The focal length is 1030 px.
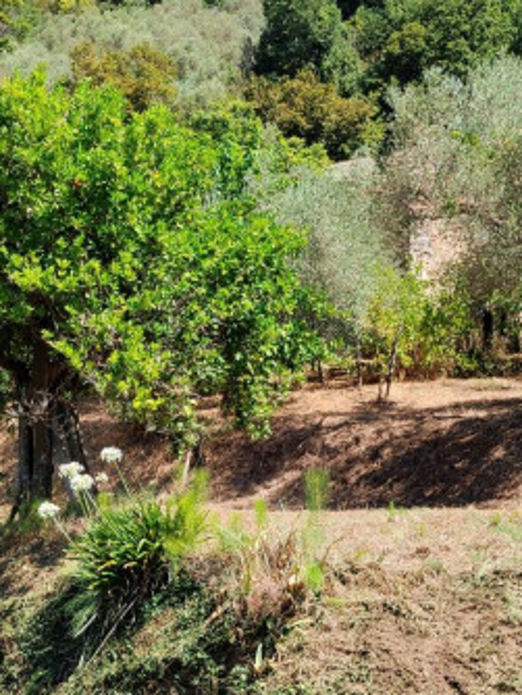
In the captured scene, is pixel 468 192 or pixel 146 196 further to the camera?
pixel 468 192

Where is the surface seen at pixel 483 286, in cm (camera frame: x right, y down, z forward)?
(374, -103, 1726)

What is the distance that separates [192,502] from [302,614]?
171 cm

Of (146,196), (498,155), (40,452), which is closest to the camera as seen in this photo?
(146,196)

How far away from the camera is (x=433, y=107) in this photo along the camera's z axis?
22855 millimetres

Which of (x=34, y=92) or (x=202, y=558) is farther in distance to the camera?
(x=34, y=92)

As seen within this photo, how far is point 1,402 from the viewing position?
1350cm

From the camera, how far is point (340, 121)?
154ft

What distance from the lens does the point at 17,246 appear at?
11.7 m

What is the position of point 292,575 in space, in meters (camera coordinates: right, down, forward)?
(0.28, 2.01, 9.10)

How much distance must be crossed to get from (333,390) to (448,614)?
1621cm

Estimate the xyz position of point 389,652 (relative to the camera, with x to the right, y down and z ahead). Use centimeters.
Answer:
(106, 250, 844)

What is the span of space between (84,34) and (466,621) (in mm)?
60631

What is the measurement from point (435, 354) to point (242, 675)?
1606 centimetres

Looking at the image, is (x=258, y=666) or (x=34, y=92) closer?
(x=258, y=666)

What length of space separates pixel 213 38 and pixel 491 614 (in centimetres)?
6457

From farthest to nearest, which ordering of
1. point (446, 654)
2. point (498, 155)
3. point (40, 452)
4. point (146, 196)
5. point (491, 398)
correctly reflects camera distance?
1. point (491, 398)
2. point (498, 155)
3. point (40, 452)
4. point (146, 196)
5. point (446, 654)

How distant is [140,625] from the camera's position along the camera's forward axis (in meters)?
9.74

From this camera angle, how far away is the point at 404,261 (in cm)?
2342

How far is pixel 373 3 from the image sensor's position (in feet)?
215

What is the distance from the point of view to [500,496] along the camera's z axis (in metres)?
16.1

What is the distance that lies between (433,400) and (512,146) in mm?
7104

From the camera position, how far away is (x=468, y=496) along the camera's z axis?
656 inches
